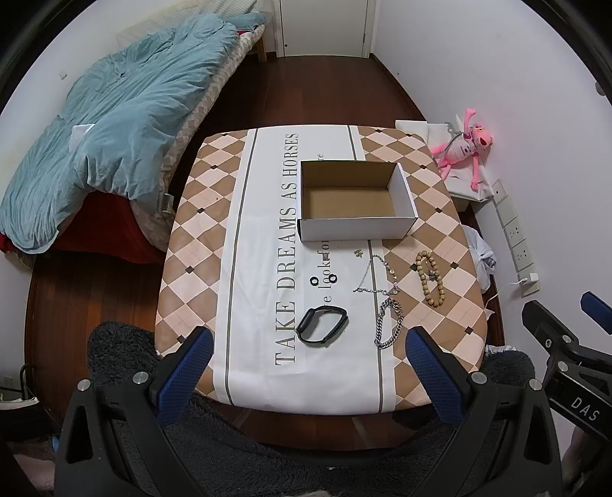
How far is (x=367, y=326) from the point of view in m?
0.330

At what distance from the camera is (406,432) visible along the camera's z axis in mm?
593

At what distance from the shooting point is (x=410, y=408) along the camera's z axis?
0.278 m

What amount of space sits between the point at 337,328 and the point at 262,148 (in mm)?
403

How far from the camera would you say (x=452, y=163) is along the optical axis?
77.5 cm

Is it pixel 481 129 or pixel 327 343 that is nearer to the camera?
pixel 327 343

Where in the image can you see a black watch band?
(322, 325)

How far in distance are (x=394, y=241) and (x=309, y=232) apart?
15.0cm

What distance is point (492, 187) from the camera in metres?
0.675

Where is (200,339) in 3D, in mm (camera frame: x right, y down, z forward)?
(-50, 37, 96)

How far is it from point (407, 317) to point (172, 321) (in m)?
0.377

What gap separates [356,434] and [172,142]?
1024mm

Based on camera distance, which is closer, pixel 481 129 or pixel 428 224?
pixel 428 224

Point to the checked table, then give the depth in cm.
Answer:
[199,237], 39.0 cm

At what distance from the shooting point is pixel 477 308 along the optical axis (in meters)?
0.321

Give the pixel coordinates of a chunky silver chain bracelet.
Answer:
(389, 323)

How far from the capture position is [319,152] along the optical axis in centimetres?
46.7

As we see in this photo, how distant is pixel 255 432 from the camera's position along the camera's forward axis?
0.604 metres

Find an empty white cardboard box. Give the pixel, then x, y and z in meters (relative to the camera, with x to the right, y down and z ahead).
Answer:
(403,183), at (0.157, -0.125, 0.351)

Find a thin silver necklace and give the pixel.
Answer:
(377,276)

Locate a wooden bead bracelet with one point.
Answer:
(430, 283)

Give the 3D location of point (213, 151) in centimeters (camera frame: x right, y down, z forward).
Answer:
(-22.2, -25.4, 48.0)

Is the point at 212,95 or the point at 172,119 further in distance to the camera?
the point at 212,95
